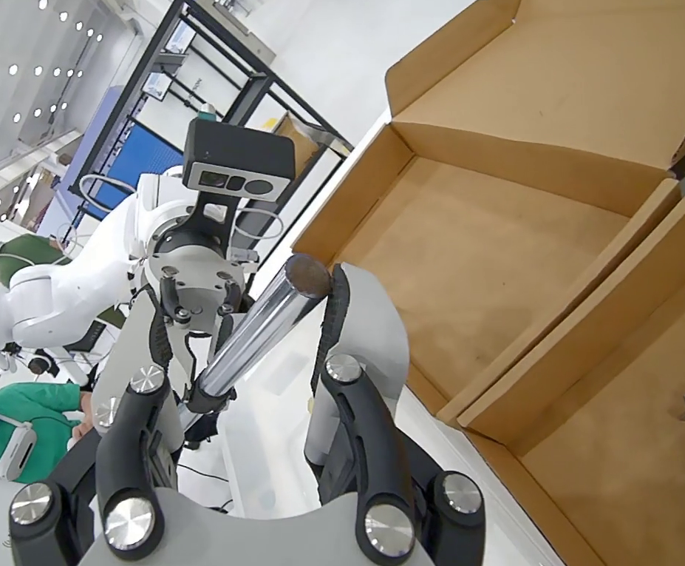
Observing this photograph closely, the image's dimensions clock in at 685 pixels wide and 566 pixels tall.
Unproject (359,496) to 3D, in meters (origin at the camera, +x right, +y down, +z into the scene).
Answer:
(0.003, 0.040, 0.067)

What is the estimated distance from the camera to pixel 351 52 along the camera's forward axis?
2565mm

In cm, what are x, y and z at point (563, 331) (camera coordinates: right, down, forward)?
(13.7, 3.1, 24.0)

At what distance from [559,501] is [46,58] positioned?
6.276m

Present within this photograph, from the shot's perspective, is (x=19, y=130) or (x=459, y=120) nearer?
(x=459, y=120)

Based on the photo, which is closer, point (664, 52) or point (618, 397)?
point (618, 397)

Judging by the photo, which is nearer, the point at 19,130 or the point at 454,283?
the point at 454,283

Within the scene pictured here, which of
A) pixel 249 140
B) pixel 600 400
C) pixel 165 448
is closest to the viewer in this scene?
pixel 165 448

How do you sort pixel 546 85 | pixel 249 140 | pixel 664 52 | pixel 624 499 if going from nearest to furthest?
1. pixel 249 140
2. pixel 624 499
3. pixel 664 52
4. pixel 546 85

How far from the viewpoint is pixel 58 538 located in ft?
0.176

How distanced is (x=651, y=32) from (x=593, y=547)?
0.402 metres

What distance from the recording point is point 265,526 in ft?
0.197

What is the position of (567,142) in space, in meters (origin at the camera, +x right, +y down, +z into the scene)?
(0.173, -0.108, 0.295)

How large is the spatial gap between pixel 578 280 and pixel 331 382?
222mm

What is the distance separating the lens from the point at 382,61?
2203 mm

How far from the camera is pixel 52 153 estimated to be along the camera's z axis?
4127 mm

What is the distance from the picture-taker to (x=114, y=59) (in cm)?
434.9

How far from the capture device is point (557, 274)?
1.057 feet

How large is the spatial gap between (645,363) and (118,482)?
30.8 cm

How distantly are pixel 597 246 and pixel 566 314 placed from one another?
0.338 feet

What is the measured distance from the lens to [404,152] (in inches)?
19.48

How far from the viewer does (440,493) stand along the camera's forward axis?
0.245 ft

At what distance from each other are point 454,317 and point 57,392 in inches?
38.87
